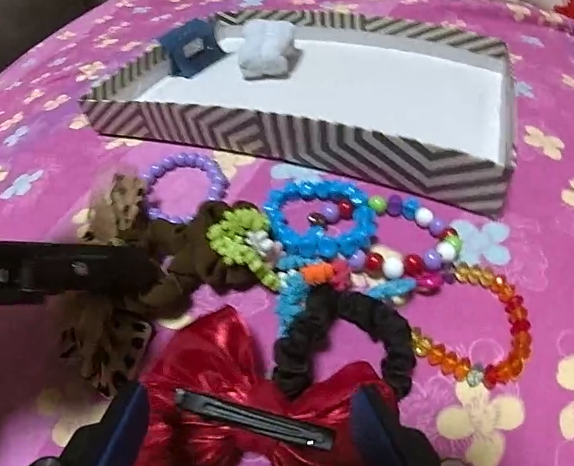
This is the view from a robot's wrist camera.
Query: Estimate the camera's range to the surface at 558,151. Use cm.
Result: 24.7 centimeters.
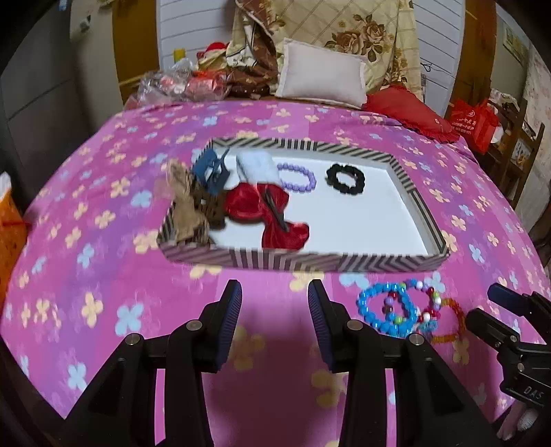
Query: Estimate the camera's range to the surface at 245,340. Use cm.
Result: 16.8 centimeters.
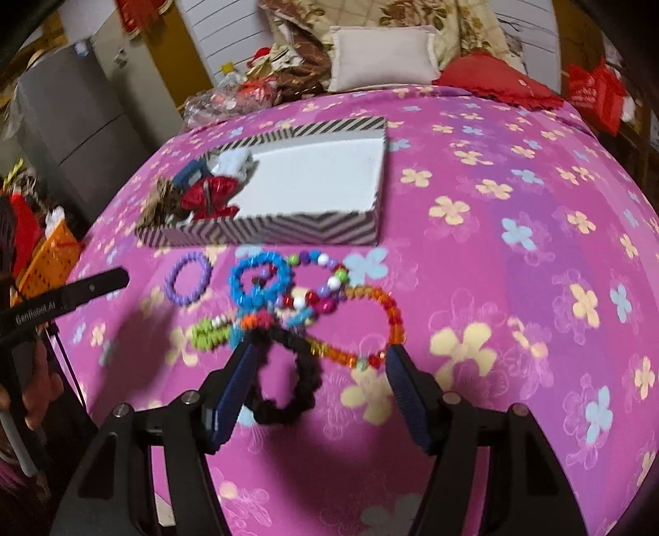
Query: Estimate the camera's range to the surface at 474,243. Use cm.
Result: 17.7 centimeters.
